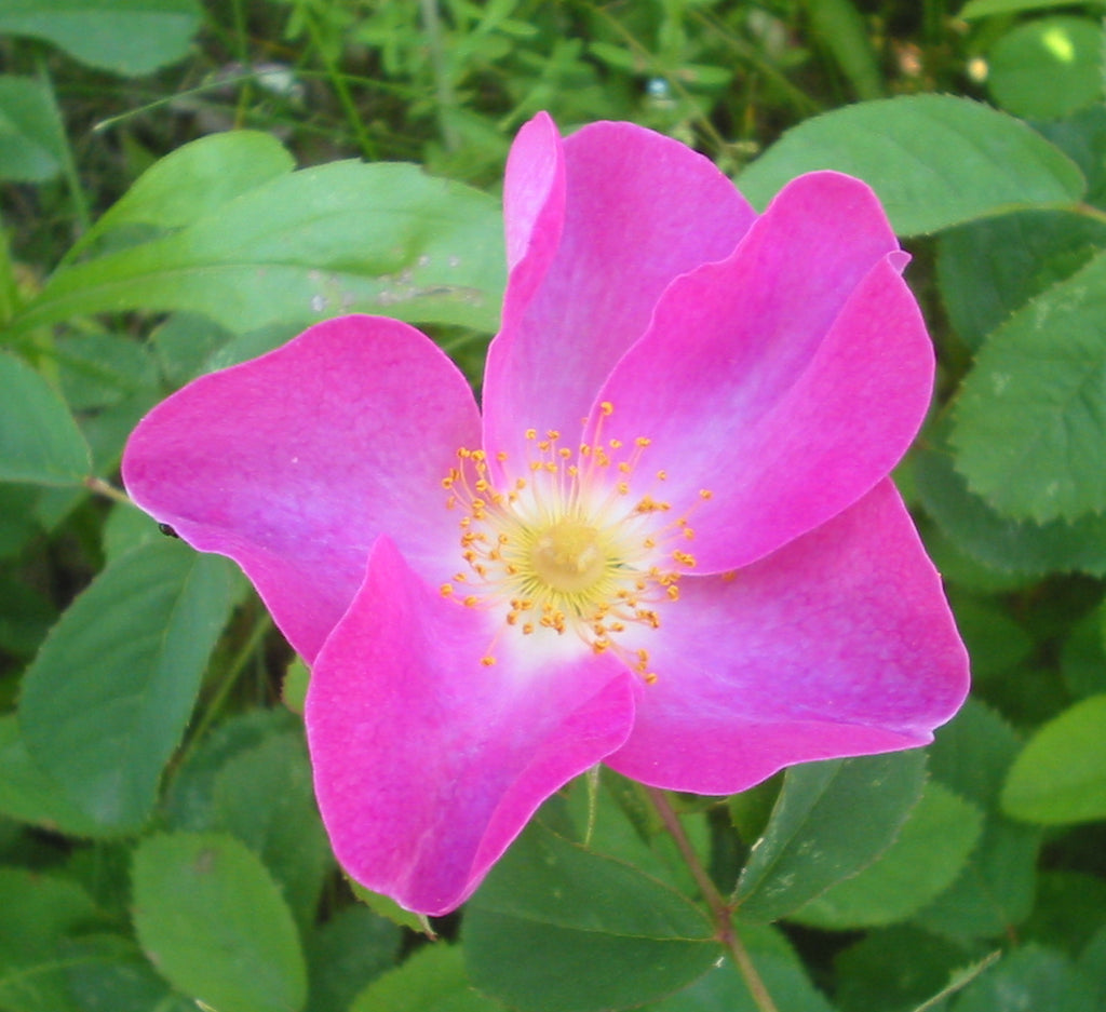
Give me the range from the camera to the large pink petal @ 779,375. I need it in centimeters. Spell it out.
sixteen centimetres
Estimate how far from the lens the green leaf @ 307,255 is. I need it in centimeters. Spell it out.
sixteen centimetres
